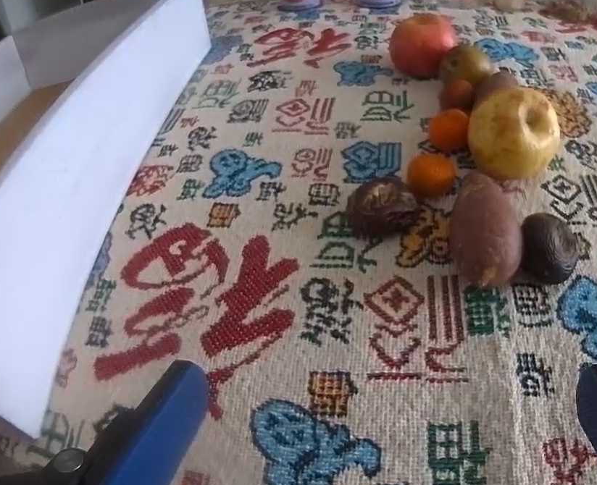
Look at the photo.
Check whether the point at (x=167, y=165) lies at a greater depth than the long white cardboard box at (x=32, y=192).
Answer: yes
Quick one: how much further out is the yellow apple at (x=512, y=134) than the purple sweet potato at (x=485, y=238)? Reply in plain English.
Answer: About 0.040 meters.
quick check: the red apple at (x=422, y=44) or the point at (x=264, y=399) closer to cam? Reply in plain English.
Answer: Pretty sure it's the point at (x=264, y=399).
